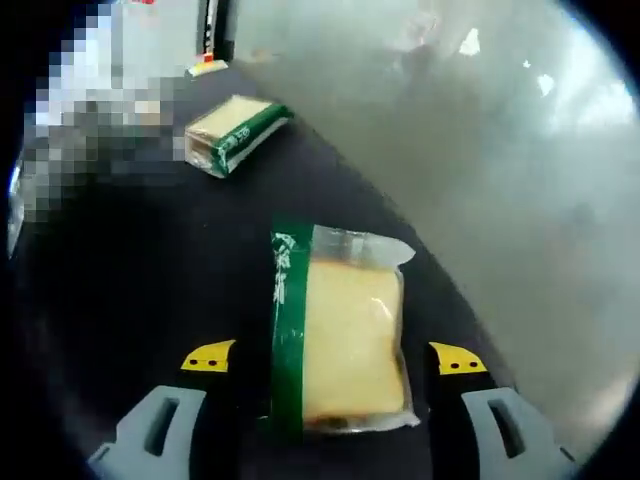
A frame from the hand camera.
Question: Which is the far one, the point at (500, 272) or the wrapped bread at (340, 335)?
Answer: Probably the point at (500, 272).

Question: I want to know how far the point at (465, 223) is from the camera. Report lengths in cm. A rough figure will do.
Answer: The depth is 17 cm.

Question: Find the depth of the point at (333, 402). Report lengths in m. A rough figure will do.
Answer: The camera is 0.09 m from the point at (333, 402).

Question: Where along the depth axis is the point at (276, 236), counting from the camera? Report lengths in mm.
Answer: It's about 143 mm away.

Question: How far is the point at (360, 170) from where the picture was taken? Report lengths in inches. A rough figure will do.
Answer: Its depth is about 10 in.

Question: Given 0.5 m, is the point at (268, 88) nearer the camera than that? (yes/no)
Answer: Yes.

